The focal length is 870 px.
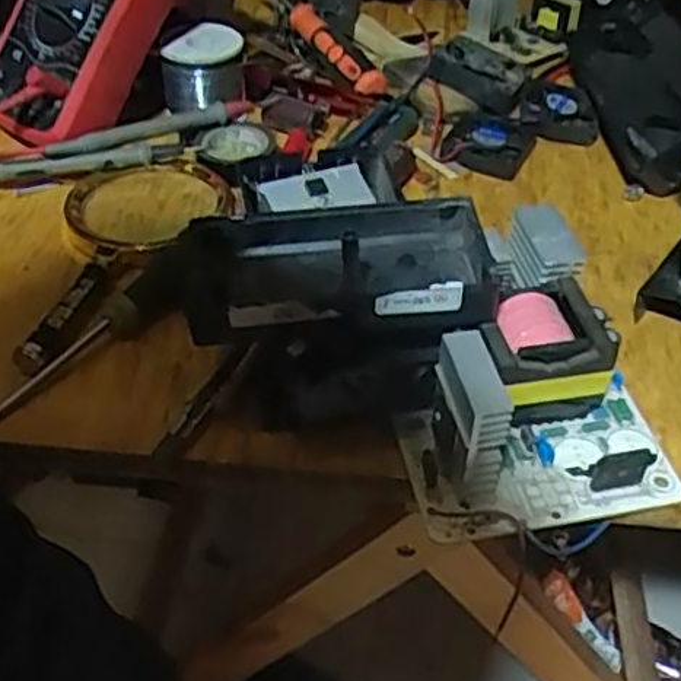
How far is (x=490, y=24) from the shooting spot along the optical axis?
63.3 centimetres

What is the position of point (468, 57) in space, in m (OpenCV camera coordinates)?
(0.084, -0.186, 0.568)

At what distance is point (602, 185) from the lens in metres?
0.519

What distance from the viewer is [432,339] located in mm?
359

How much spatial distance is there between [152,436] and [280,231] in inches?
4.17

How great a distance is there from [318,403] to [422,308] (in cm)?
5.7

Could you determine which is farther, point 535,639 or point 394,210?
point 535,639

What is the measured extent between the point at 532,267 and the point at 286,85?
0.247 m

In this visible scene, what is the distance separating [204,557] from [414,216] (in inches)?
26.04

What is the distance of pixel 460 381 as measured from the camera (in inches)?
12.96

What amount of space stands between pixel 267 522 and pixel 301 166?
566mm

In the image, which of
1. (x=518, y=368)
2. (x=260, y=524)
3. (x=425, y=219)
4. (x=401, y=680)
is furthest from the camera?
(x=260, y=524)

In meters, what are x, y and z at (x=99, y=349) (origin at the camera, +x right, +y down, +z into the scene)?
(-0.113, 0.004, 0.414)

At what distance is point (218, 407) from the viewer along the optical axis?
0.380 meters

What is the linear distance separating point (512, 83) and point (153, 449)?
1.138 ft

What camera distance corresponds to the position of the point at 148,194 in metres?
0.493

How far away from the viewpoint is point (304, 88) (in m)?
0.567

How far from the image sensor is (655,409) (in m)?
0.395

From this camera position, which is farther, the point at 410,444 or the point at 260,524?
the point at 260,524

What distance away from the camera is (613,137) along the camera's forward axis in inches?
20.99

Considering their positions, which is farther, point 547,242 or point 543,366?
point 547,242

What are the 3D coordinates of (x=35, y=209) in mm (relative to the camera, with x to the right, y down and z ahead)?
(-170, -73, 489)

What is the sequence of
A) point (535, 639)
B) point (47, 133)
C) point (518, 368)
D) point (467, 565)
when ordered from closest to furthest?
point (518, 368)
point (47, 133)
point (467, 565)
point (535, 639)
